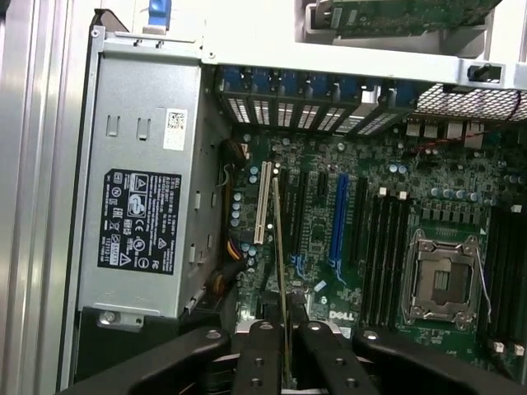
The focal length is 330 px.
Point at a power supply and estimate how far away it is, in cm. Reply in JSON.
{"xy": [140, 222], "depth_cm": 20.8}
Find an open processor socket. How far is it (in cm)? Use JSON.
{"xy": [440, 280], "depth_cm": 34.3}
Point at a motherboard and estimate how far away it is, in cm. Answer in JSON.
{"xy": [329, 164], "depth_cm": 34.8}
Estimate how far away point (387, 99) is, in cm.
23.6
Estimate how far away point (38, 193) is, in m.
0.37
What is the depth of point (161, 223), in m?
0.21
